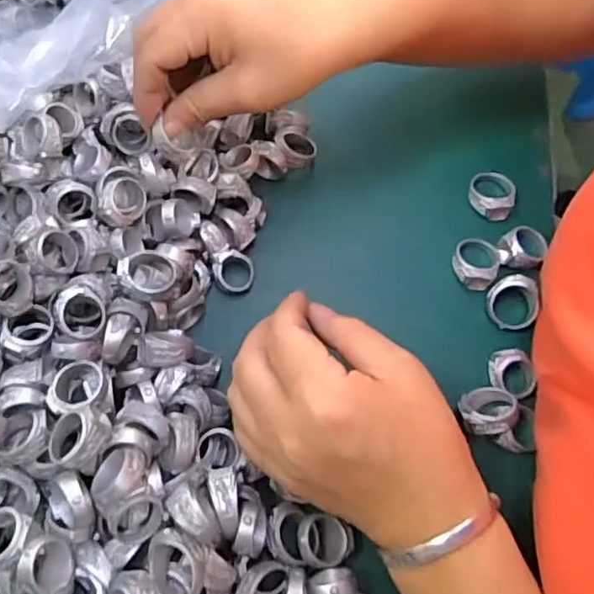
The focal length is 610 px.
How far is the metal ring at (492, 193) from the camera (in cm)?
37.7
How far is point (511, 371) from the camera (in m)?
0.321
